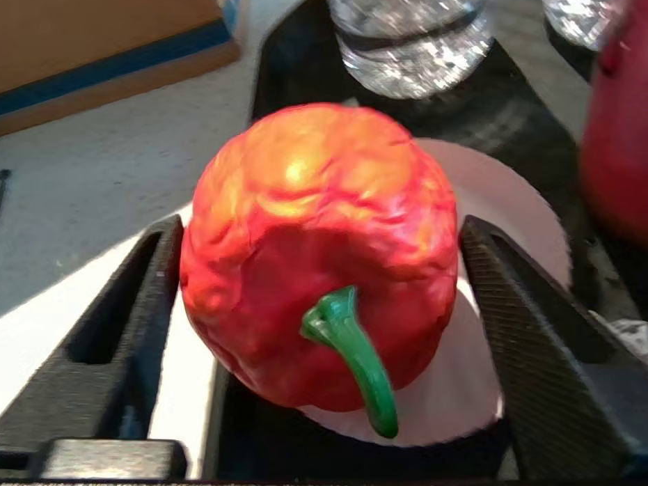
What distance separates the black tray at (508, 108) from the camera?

22.3 centimeters.

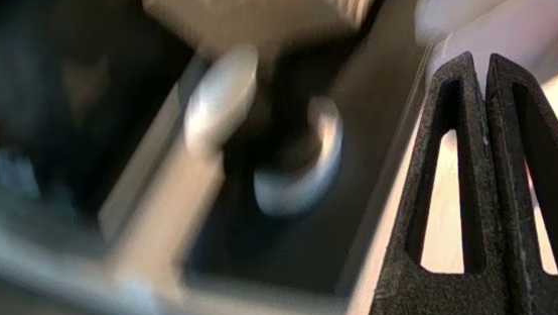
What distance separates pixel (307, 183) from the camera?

66.0 centimeters.

